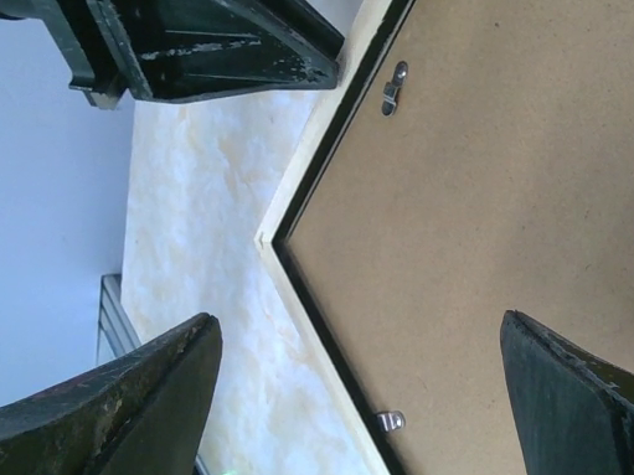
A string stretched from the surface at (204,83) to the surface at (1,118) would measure 0.394 meters.
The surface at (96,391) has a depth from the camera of 0.092 meters.
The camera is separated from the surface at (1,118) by 0.540 meters.
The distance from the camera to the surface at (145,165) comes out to 0.525 meters.
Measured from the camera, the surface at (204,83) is 0.238 meters away.
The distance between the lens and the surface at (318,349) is 0.280 meters.
